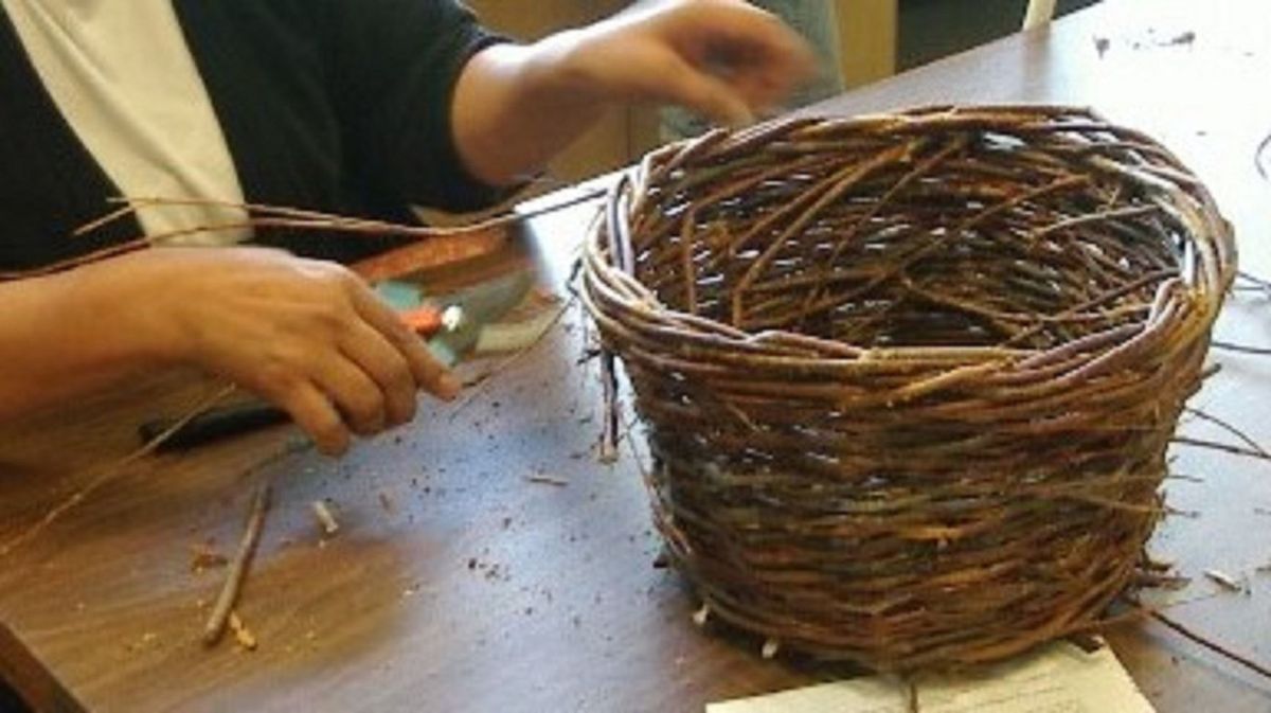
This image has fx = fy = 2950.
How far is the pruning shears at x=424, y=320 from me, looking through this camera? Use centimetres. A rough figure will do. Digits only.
141
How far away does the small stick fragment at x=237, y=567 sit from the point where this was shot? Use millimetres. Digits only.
1255
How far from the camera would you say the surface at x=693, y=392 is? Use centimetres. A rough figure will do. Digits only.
111
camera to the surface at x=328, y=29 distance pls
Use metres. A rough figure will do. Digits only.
1.72
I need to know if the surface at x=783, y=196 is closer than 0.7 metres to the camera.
No.
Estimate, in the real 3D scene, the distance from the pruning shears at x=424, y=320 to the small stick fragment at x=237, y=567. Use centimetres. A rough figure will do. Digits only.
20
